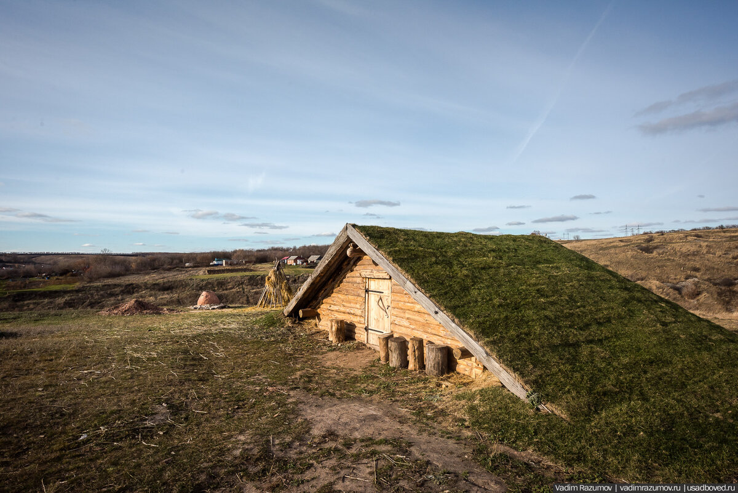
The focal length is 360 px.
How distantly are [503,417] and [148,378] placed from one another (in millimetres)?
8176

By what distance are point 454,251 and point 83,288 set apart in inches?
1422

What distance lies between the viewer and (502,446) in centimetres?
530

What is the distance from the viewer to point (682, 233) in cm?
3597

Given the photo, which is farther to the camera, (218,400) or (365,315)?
(365,315)

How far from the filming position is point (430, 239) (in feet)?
40.1

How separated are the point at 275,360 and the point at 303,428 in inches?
183

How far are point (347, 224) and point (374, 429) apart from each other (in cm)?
615

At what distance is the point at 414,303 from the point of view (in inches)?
380

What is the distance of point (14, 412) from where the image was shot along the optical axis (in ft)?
22.6

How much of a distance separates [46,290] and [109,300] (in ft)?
18.2

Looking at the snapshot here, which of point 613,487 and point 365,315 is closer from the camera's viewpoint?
point 613,487

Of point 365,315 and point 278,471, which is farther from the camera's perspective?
point 365,315

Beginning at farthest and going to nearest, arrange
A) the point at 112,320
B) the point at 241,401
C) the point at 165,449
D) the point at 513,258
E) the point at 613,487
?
the point at 112,320 → the point at 513,258 → the point at 241,401 → the point at 165,449 → the point at 613,487

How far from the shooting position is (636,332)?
8.55 m

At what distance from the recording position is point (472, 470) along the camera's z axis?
15.5 feet

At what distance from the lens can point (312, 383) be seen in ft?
27.9

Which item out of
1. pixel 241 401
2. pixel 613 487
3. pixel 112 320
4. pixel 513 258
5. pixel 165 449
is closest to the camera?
pixel 613 487

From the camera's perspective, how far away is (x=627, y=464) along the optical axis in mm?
4746

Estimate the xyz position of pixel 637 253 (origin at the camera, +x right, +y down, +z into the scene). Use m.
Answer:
(19.49, 0.54, 26.47)

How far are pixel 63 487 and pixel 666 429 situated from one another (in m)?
8.31

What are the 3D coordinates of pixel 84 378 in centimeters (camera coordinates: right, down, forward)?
(-708, 329, 908)

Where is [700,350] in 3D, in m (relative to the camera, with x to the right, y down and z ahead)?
(7.39, 2.32, 8.14)
